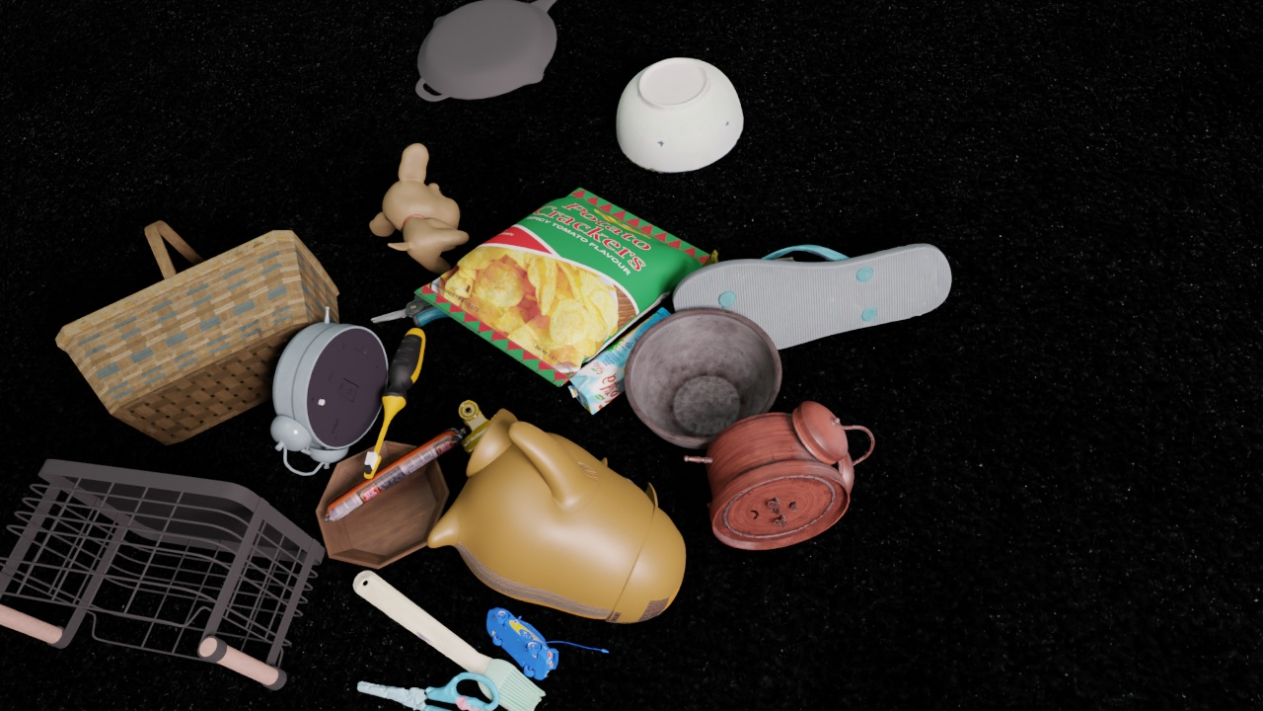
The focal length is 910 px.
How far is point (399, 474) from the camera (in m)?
0.849
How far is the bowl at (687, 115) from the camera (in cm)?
106.6
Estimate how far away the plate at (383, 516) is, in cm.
86.8
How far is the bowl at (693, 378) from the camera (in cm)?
86.2
